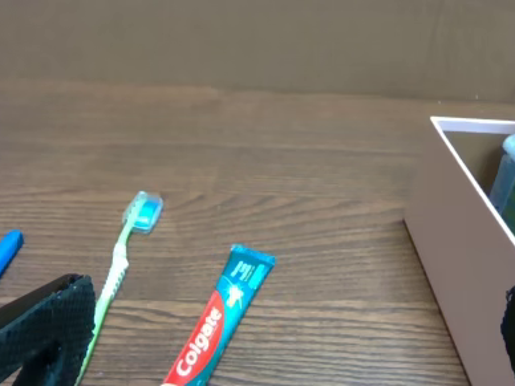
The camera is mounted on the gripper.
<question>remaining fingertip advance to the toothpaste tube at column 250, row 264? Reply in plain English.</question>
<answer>Along the gripper's pointing direction, the toothpaste tube at column 250, row 264 lies ahead of the fingertips by 17.5 centimetres.</answer>
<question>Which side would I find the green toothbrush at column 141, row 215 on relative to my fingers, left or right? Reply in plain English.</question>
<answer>To line up with the green toothbrush at column 141, row 215, the gripper must shift left.</answer>
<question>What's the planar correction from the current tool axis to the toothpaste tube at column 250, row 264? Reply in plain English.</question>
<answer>To center the toothpaste tube at column 250, row 264 on the tool axis, the gripper moves 3.4 centimetres to the left and 14.2 centimetres down.</answer>
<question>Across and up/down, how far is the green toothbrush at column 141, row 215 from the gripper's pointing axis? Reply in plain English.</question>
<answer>To line the gripper up with the green toothbrush at column 141, row 215 in its own frame, it should move 12.8 centimetres to the left and 13.2 centimetres down.</answer>
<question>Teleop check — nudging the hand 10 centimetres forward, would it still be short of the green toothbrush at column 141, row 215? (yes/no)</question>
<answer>Yes</answer>
